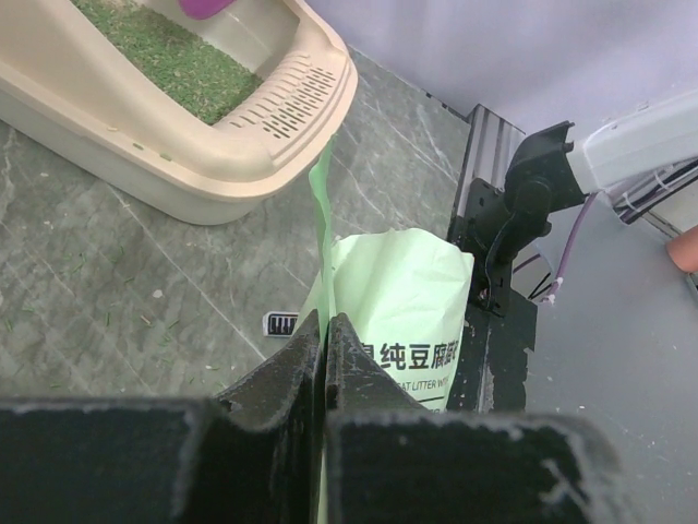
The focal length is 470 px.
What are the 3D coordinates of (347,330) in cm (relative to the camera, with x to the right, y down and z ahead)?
(0.0, 1.8, 12.4)

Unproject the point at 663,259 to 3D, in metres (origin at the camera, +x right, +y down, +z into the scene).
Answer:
(0.510, -0.005, 0.756)

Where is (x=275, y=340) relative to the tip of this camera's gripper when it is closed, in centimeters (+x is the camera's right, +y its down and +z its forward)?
(-5.3, 4.4, 23.0)

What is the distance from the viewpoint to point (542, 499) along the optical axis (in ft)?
0.099

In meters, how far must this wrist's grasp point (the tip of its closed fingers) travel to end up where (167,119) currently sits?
0.228

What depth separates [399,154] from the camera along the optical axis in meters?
0.585

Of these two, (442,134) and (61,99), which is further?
(442,134)

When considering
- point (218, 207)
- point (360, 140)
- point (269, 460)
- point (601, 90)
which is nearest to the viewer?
point (269, 460)

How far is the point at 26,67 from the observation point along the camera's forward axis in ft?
0.987

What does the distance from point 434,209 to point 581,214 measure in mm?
274

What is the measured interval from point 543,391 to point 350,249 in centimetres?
34.3

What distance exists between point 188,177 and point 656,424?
1.832 feet

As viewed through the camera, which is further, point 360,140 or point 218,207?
point 360,140

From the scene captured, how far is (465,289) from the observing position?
225 millimetres

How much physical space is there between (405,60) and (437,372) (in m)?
0.629

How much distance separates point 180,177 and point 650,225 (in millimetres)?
793

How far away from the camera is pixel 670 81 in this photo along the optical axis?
0.648m

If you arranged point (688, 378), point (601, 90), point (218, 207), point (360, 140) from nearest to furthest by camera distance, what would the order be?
point (218, 207) < point (360, 140) < point (688, 378) < point (601, 90)

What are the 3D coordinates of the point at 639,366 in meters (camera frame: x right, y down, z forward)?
(0.358, 0.128, 0.573)

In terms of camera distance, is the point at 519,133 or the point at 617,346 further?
the point at 519,133

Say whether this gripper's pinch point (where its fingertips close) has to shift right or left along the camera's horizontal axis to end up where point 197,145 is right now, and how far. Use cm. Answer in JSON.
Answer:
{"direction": "left", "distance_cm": 9.6}

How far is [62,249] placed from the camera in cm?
34.1

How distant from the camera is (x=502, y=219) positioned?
1.633 feet

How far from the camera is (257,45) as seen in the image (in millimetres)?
516

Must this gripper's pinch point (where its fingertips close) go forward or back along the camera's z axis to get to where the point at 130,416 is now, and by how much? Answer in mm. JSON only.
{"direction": "back", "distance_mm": 116}

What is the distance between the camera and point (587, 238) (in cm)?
67.7

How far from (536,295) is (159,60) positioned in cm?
48.2
